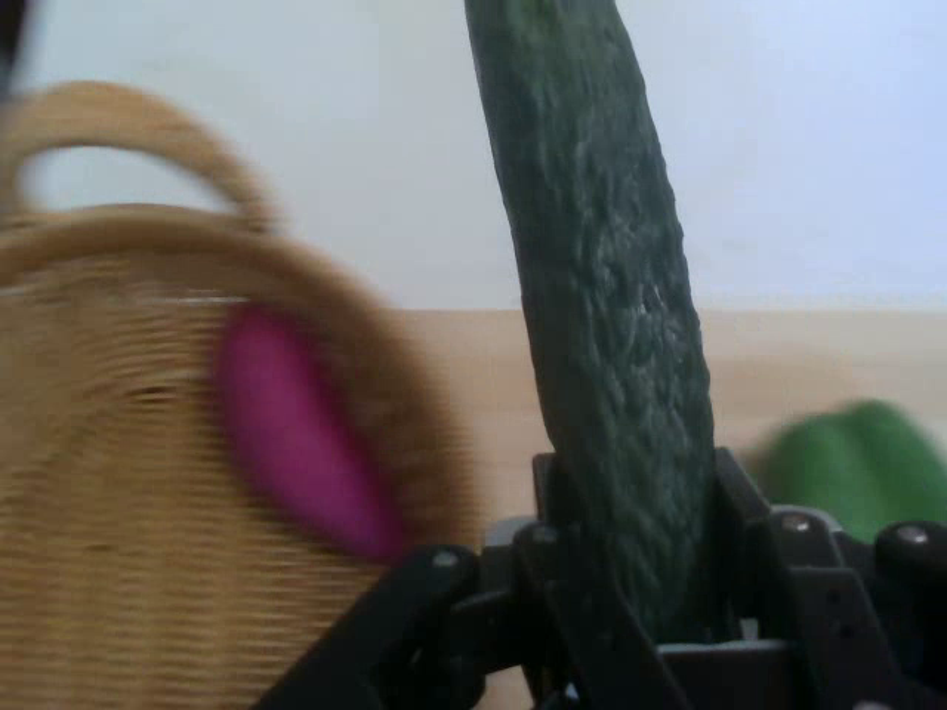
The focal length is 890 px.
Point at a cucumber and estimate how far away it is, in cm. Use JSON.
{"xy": [607, 339], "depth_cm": 14.5}
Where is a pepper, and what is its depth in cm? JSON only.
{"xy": [858, 468], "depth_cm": 29.8}
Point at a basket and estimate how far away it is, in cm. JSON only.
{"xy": [135, 518], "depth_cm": 33.6}
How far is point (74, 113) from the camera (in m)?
0.30
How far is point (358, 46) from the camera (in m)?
0.44
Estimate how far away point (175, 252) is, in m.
0.35
